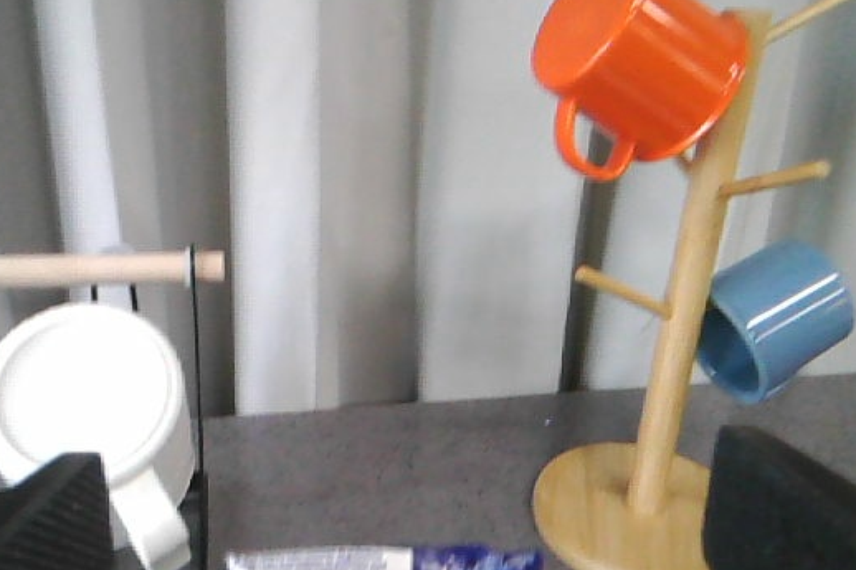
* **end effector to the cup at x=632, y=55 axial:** 26 cm
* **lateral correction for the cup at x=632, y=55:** Right
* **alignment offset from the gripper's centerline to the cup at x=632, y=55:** 9 cm right / 4 cm up
